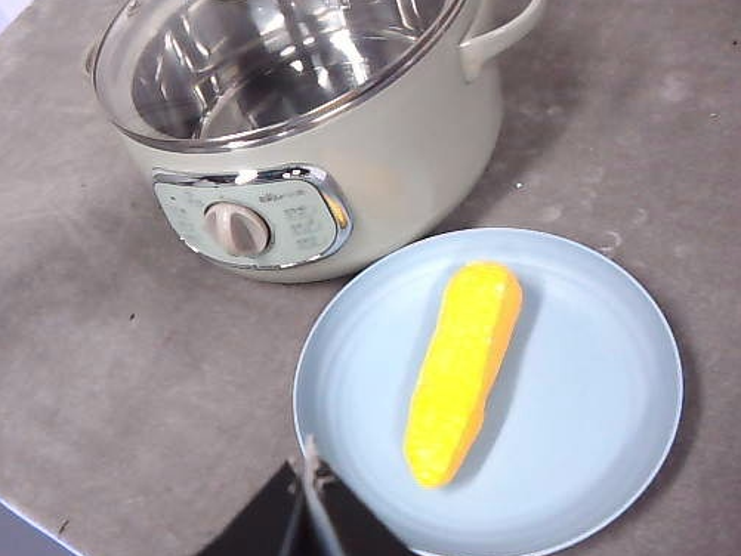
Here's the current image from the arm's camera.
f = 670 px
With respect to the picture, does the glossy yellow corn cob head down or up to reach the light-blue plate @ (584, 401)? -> down
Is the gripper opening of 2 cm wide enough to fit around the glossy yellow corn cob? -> nope
